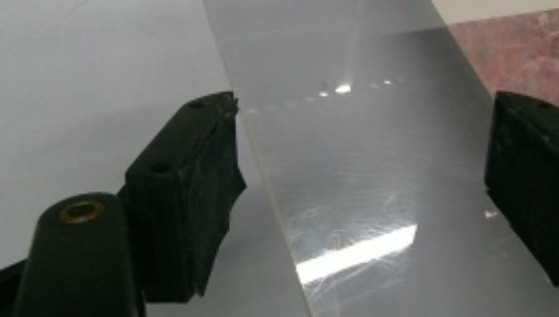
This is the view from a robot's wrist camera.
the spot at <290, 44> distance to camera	5.9in
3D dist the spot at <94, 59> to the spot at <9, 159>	1.4in
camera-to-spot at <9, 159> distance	4.8in
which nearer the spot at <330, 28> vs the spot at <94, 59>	the spot at <94, 59>
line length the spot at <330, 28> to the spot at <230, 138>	3.1in
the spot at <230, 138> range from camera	3.7in
